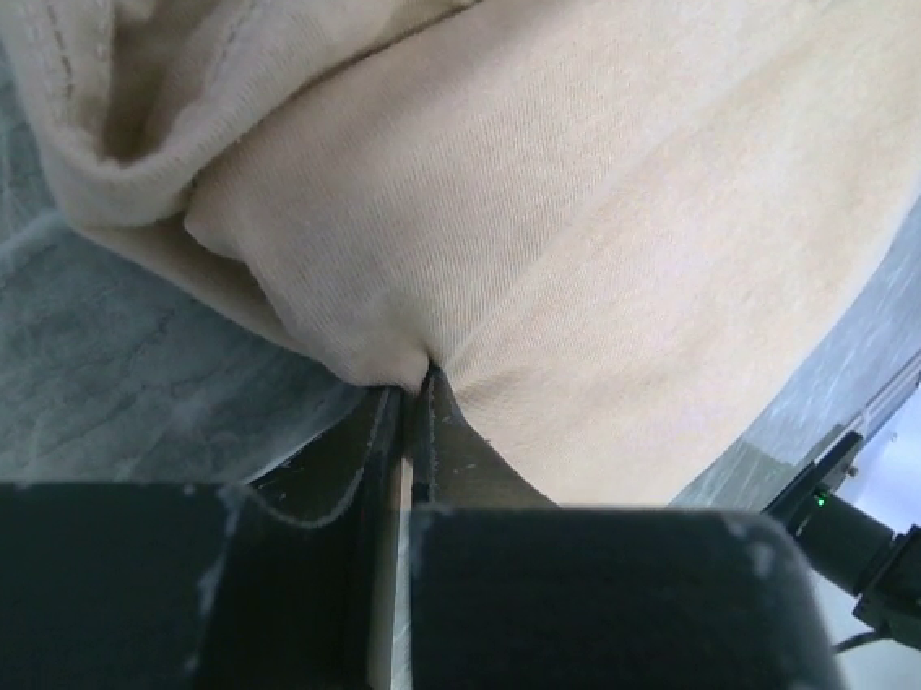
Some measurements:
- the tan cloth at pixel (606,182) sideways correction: right by 4.1 cm
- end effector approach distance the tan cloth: 2.6 cm
